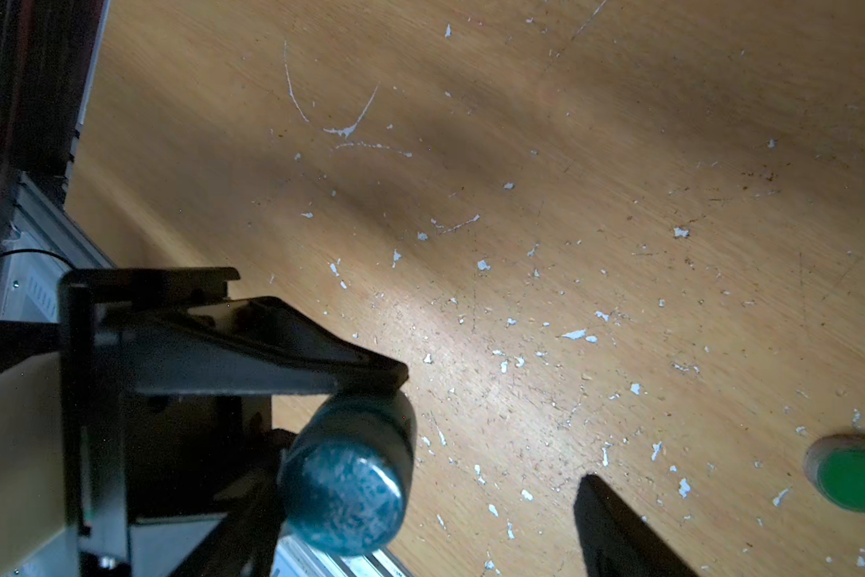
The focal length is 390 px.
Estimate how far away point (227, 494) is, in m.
0.127
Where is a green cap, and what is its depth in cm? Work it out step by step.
Location: (860, 484)
Edge pixels: (853, 510), (864, 448)
Size in pixels = √((864 − 853)² + (510 − 448)²) = 63 px
Real size ≈ 3.0 cm
Distance from the camera = focal length × real size / size in pixels = 390 × 3.0 / 63 = 18.6 cm
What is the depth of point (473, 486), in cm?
28.7
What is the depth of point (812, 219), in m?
0.198
